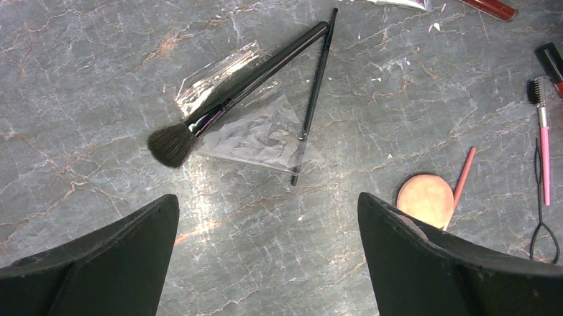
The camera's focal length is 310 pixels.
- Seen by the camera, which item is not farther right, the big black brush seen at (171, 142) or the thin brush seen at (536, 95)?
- the big black brush
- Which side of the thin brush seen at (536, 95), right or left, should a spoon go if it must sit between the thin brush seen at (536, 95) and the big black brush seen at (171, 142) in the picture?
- left
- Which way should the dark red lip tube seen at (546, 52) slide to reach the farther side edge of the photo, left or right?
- left
